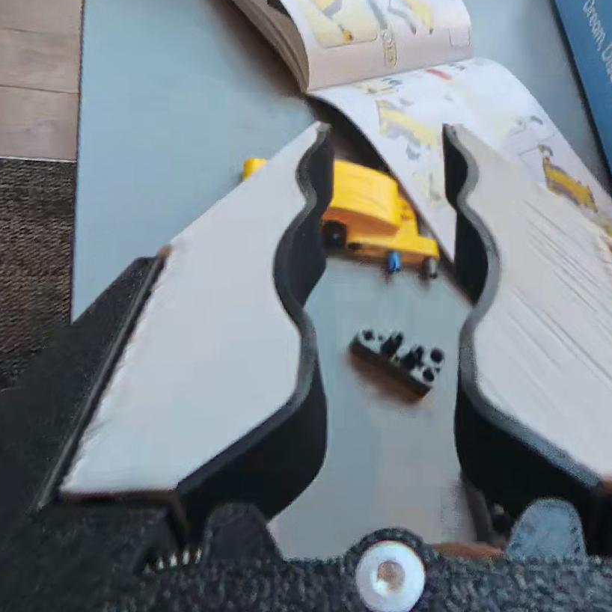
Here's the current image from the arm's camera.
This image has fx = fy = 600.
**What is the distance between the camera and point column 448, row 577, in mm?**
Approximately 56mm.

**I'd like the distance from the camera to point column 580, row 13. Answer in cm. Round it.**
Point column 580, row 13 sits about 36cm away.

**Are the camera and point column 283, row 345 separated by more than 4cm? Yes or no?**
Yes.

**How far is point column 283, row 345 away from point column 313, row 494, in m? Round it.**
approx 0.11m

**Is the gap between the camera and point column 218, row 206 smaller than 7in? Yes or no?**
Yes.

